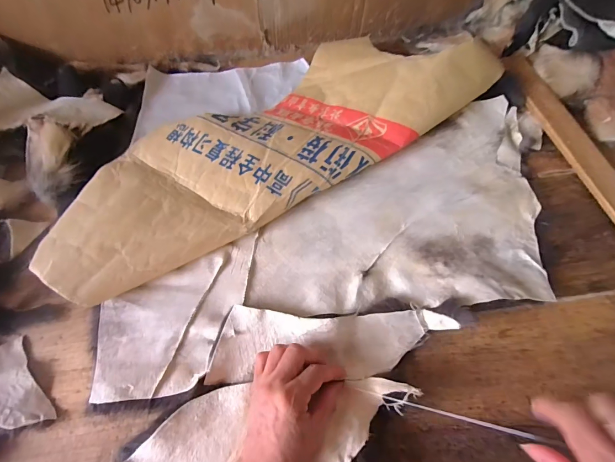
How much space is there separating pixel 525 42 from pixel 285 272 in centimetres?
52.9

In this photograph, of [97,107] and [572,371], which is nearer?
[572,371]

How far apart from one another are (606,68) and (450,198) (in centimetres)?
31.2

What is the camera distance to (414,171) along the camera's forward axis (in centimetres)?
48.5

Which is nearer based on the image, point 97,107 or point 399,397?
point 399,397

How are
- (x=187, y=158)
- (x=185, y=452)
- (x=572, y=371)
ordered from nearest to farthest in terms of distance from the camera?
(x=185, y=452), (x=572, y=371), (x=187, y=158)

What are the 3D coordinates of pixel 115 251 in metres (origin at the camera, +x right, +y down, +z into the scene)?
(-0.228, 0.024, 0.382)

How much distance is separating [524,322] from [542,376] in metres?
0.06

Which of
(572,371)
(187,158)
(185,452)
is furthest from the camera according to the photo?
(187,158)

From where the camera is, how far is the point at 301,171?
1.456ft

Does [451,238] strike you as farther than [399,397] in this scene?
Yes

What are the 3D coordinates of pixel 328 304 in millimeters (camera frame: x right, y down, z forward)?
(25, 88, 398)

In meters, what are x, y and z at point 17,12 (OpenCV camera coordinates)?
(-0.432, -0.325, 0.474)

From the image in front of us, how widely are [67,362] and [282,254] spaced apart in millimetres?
280

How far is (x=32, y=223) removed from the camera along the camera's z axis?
442 mm

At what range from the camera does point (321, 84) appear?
1.769ft

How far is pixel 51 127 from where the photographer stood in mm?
448

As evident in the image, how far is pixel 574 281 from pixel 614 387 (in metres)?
0.12

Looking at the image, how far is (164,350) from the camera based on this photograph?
0.38m

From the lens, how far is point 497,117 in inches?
20.40

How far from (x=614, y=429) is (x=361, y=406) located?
0.20 m

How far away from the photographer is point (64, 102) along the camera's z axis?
0.50m

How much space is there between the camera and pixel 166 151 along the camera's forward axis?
1.571 ft
